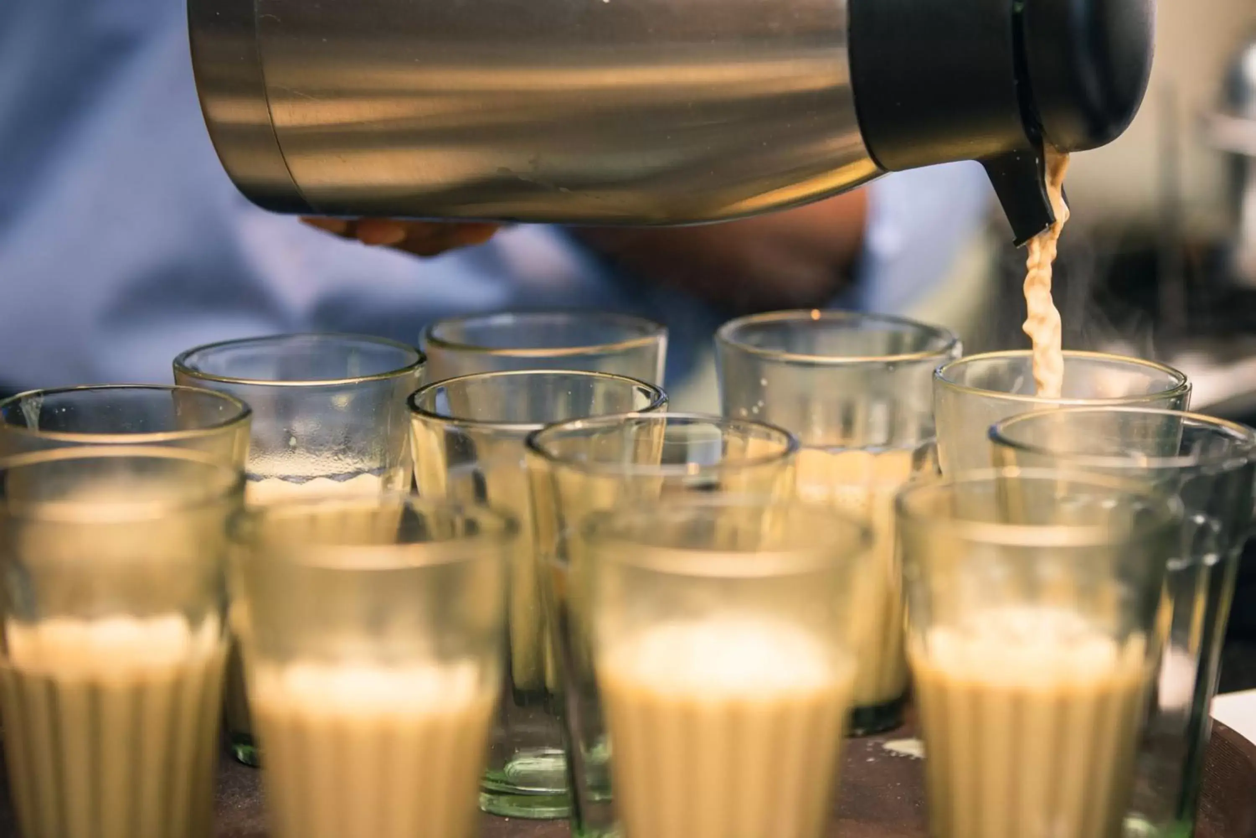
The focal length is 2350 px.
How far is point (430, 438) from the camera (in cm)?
57.3
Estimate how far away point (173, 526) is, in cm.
50.8
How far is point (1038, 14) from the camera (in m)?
0.541
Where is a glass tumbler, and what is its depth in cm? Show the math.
Position in the image: (496, 475)
Edges: (508, 373), (526, 814)
Size in pixels = √((526 - 508)² + (814 - 373)²) = 441 px
Real size ≈ 11.1 cm
Distance from the camera = focal length × real size / size in pixels = 2350 × 11.1 / 441 = 59.1 cm
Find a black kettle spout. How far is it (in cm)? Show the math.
Position in the image: (1023, 191)
Edges: (1010, 151), (1035, 235)
Size in pixels = √((1035 - 1010)² + (235 - 151)²) = 88 px
Real size ≈ 2.2 cm
Distance from the camera = focal length × real size / size in pixels = 2350 × 2.2 / 88 = 58.8 cm
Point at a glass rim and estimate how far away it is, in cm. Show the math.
Position in the image: (706, 555)
Edges: (580, 533), (872, 543)
Size in pixels = √((872 - 580)² + (543 - 533)²) = 292 px
Real size ≈ 6.1 cm
Distance from the camera = focal length × real size / size in pixels = 2350 × 6.1 / 292 = 49.1 cm
